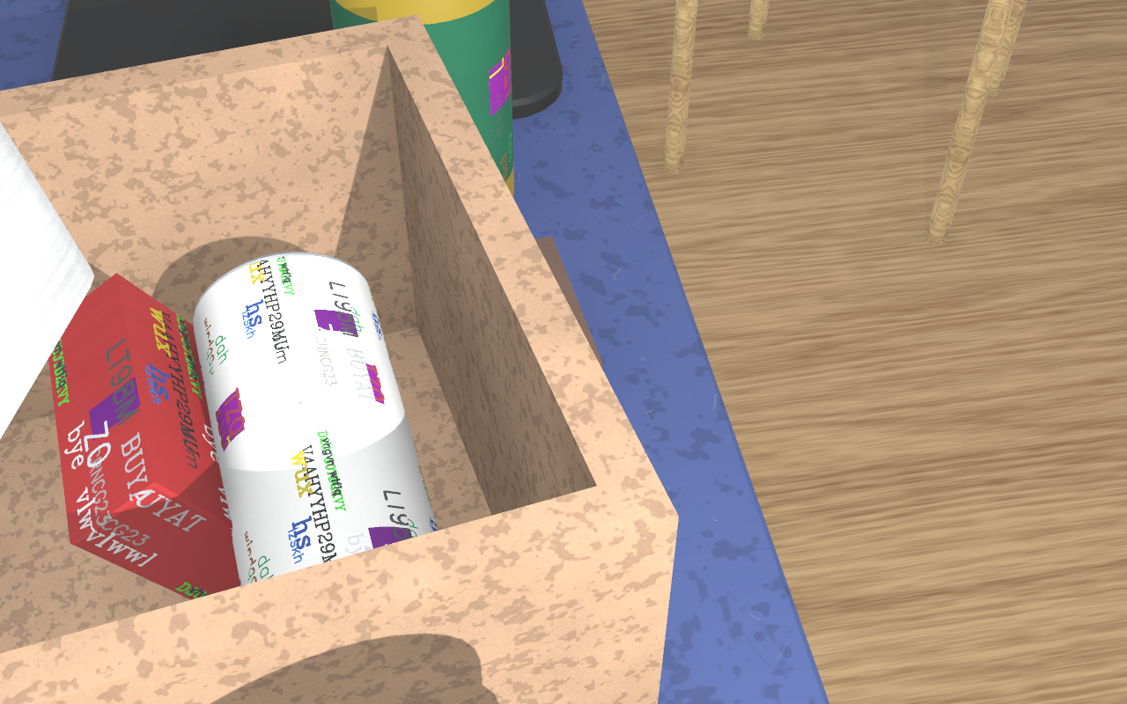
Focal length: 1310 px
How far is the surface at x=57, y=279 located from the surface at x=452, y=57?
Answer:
Approx. 18.4 centimetres
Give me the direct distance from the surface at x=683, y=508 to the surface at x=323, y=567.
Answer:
Approx. 18.2 centimetres
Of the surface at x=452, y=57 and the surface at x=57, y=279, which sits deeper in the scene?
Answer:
The surface at x=452, y=57
